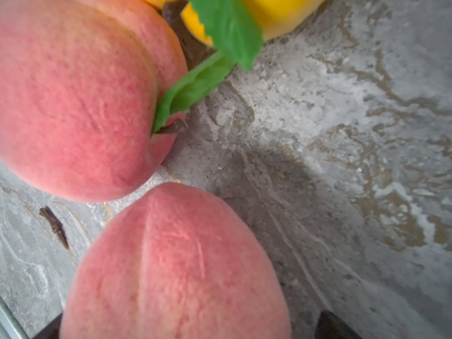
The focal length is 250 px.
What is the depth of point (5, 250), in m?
0.195
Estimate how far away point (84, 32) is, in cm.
7.1
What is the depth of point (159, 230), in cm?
7.4
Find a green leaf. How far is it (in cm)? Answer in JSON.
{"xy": [232, 27], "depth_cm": 6.2}
